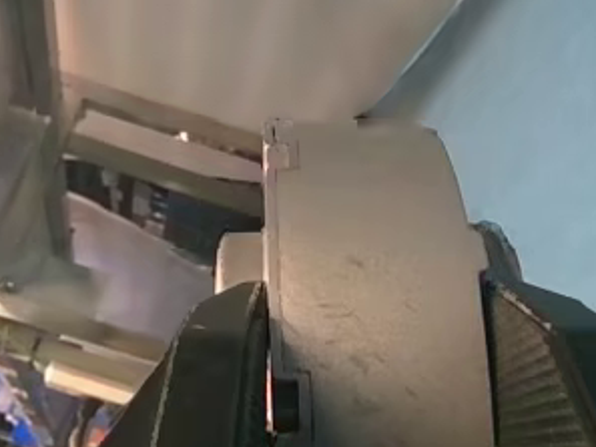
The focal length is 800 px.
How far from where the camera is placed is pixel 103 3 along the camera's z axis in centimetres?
89.3

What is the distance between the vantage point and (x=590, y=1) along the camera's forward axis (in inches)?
17.55

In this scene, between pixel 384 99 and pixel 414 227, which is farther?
pixel 384 99

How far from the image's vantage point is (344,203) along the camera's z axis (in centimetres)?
10.1

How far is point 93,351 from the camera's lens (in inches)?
42.81

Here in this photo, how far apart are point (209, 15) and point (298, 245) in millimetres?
820

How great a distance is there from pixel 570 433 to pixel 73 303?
1055 millimetres

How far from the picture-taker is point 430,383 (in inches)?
3.48

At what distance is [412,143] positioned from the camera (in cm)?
11.1

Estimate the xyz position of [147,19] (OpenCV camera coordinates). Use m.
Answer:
(-0.173, -0.235, 0.901)

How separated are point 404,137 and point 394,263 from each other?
2.4 cm

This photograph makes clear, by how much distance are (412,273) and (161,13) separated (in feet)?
2.782

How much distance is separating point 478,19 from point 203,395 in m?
0.698

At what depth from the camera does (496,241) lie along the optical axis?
10.9cm

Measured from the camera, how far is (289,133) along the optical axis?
11.1 centimetres

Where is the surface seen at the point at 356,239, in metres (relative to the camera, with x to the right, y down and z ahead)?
(0.007, 0.002, 0.097)

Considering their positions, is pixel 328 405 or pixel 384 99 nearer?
pixel 328 405

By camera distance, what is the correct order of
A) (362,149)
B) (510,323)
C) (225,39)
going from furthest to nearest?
(225,39)
(362,149)
(510,323)

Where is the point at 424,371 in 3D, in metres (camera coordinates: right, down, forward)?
(0.014, 0.017, 0.089)

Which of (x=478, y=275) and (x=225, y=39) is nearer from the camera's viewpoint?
(x=478, y=275)

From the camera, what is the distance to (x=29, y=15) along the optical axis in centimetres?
86.9

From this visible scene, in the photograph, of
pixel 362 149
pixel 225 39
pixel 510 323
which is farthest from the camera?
pixel 225 39
